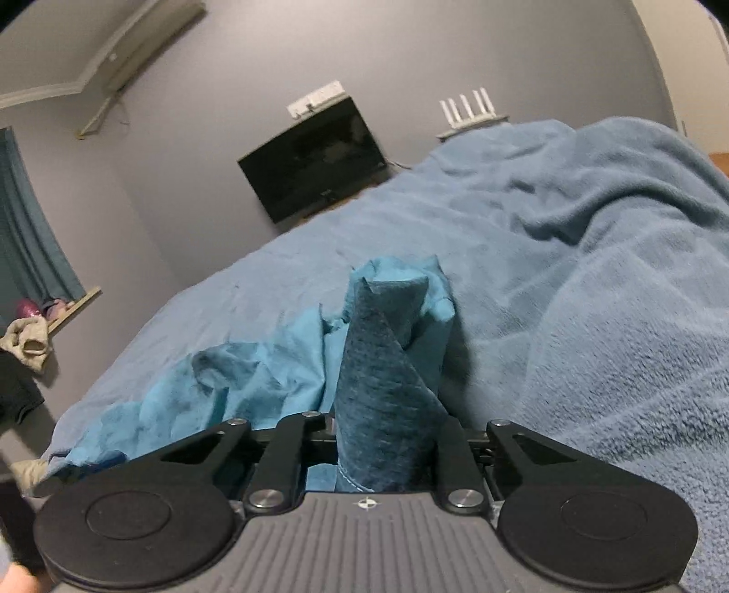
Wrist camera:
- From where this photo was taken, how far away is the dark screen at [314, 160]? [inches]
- 73.4in
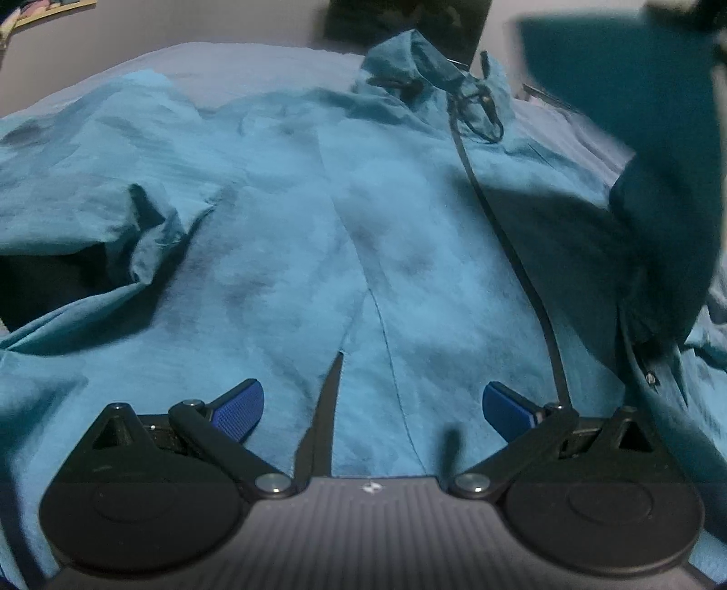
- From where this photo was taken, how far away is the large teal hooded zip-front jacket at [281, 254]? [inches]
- 8.7in
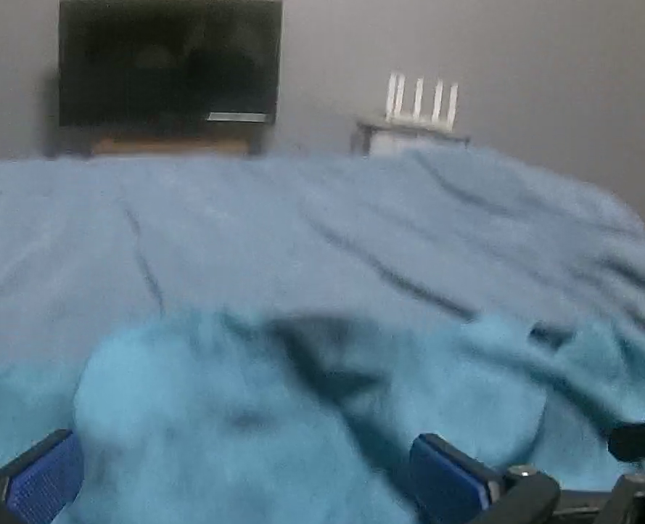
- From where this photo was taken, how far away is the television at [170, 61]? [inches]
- 76.0in
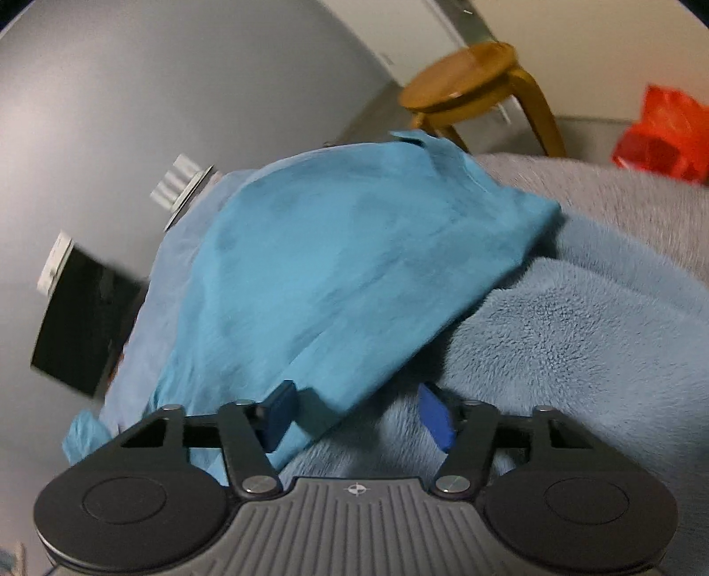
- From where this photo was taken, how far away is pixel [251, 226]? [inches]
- 12.2in
